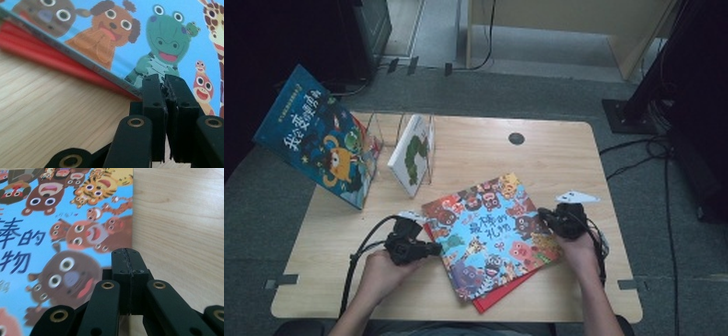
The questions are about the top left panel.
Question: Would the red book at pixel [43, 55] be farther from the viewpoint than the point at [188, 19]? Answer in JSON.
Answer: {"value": false}

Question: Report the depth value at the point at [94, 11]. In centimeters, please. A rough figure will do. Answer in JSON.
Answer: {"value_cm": 11}

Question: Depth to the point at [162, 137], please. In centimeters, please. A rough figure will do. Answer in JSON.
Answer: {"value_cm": 7}

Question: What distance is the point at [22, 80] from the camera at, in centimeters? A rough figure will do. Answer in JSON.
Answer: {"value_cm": 11}

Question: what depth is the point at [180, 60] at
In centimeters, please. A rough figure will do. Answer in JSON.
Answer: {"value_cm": 12}

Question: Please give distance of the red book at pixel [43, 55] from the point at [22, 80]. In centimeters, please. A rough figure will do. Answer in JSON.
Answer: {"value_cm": 2}

